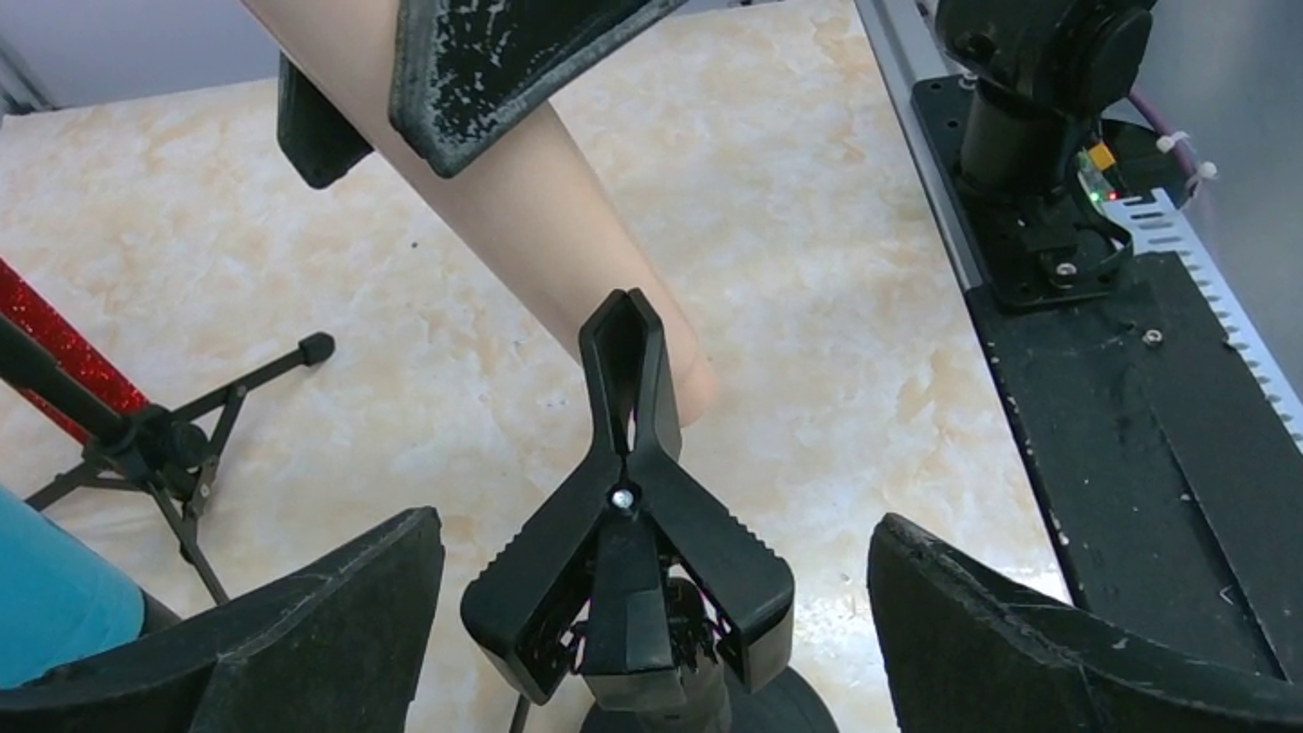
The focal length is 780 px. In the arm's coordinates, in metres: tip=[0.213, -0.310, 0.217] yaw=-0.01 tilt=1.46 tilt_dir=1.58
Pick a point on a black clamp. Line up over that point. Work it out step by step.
Black clamp: pixel (630, 524)
Going straight down, the gripper lands at: (646, 534)
Error right in the picture ≈ 0.001 m
Error up in the picture ≈ -0.008 m
Picture right, in the arm's axes = (cos(yaw), sin(yaw)) = (cos(-0.01), sin(-0.01)) = (1.000, -0.010)
Picture up, in the arm's axes = (-sin(yaw), cos(yaw)) = (0.010, 1.000)
Move = error right * picture right + error up * picture up = 0.001 * (1.000, -0.010) + (-0.008) * (0.010, 1.000) = (0.001, -0.008) m
Goal = tip + move = (0.213, -0.310) + (0.001, -0.008) = (0.214, -0.318) m
Length of the move = sqrt(0.001^2 + (-0.008)^2) = 0.008 m
Lined up already (within 0.02 m)? 0.008 < 0.02, so yes
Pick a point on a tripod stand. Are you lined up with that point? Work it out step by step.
Tripod stand: pixel (152, 455)
Going straight down, the gripper lands at: (646, 534)
Error right in the picture ≈ -0.254 m
Error up in the picture ≈ 0.125 m
Picture right, in the arm's axes = (cos(yaw), sin(yaw)) = (cos(-0.01), sin(-0.01)) = (1.000, -0.010)
Picture up, in the arm's axes = (-sin(yaw), cos(yaw)) = (0.010, 1.000)
Move = error right * picture right + error up * picture up = -0.254 * (1.000, -0.010) + 0.125 * (0.010, 1.000) = (-0.253, 0.128) m
Goal = tip + move = (0.213, -0.310) + (-0.253, 0.128) = (-0.040, -0.182) m
Length of the move = sqrt((-0.253)^2 + 0.128^2) = 0.284 m
Lined up (within 0.02 m)? 0.284 >= 0.02, so no
